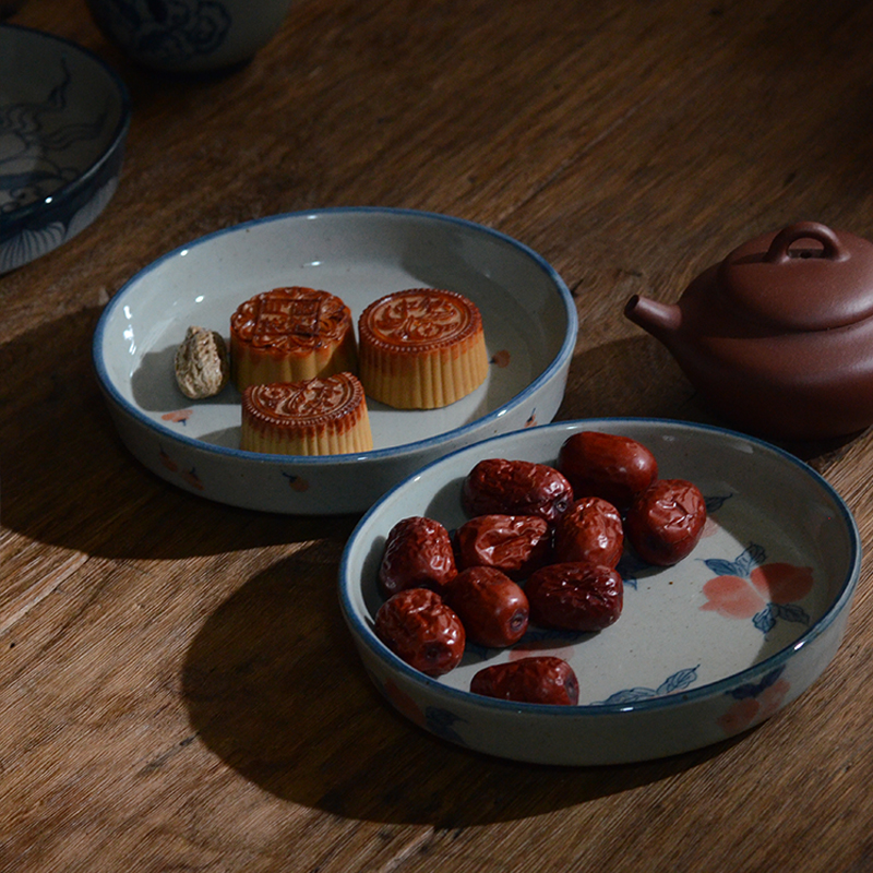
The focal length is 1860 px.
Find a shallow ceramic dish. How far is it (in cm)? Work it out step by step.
Location: (667, 620)
Edge pixels: (366, 659), (859, 563)
Span in the image = sqrt((859 - 366)^2 + (659 - 563)^2) = 502 px
Real span ≈ 18.0 cm
Depth = focal length * real span / span in the image = 1860 * 18.0 / 502 = 66.7 cm
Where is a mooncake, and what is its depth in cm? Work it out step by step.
Location: (421, 348)
Edge pixels: (359, 357), (483, 341)
Span in the image = sqrt((483 - 359)^2 + (357 - 341)^2) = 125 px
Real span ≈ 5.3 cm
Depth = focal length * real span / span in the image = 1860 * 5.3 / 125 = 78.9 cm
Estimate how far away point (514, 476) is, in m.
0.695
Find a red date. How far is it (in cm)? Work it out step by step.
Location: (515, 489)
Edge pixels: (463, 487), (572, 493)
Span in the image = sqrt((572 - 463)^2 + (493 - 487)^2) = 109 px
Real span ≈ 4.1 cm
Depth = focal length * real span / span in the image = 1860 * 4.1 / 109 = 70.0 cm
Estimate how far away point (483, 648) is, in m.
0.661
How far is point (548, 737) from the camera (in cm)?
61.5
